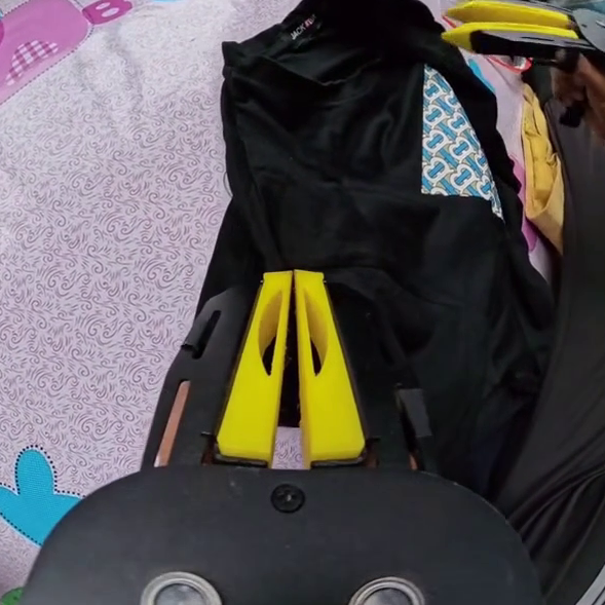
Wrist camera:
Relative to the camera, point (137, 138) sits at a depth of 0.167 m.
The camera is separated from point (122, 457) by 0.167 m.
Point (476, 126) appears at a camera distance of 0.235 m.
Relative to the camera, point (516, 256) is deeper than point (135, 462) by 0.085 m.
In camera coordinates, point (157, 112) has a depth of 0.172 m.
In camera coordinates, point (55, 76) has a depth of 0.131 m.
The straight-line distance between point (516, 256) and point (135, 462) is 0.388 m.
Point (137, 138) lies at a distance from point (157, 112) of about 0.027 m.
